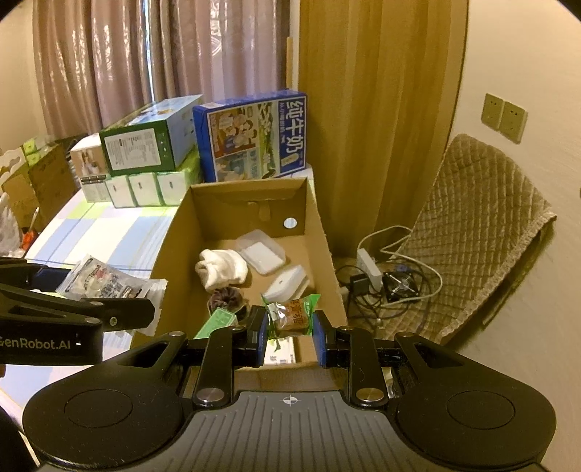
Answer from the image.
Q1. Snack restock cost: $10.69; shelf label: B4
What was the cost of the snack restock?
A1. The snack restock cost $10.69.

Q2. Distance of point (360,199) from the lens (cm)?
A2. 91.1

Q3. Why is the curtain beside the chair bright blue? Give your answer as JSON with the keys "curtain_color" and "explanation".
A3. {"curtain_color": "golden brown", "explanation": "The curtain beside the chair isn't bright blue; it is a golden brown."}

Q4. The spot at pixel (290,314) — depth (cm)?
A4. 14.9

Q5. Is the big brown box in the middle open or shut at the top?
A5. The big brown box is open at the top.

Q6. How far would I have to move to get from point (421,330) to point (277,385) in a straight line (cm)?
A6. 66.5

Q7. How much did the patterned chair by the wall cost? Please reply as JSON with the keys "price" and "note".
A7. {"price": null, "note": "The photo doesn't show what the chair cost, so I can't tell."}

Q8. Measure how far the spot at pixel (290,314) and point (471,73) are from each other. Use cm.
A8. 87.9

